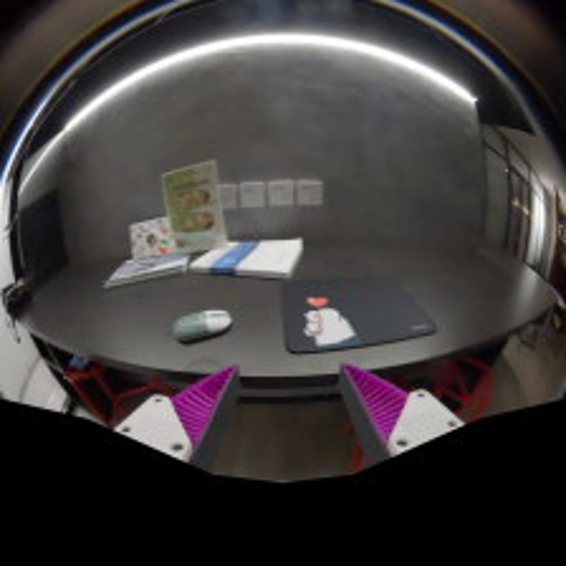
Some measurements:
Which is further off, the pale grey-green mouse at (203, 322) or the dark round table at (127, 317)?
dark round table
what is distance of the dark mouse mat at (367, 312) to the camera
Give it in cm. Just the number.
41.9
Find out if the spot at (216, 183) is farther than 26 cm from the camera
Yes
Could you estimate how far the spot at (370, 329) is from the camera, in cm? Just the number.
36.8
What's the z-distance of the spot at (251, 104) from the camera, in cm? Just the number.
59.2
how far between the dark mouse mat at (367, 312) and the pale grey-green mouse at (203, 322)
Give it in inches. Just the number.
12.3
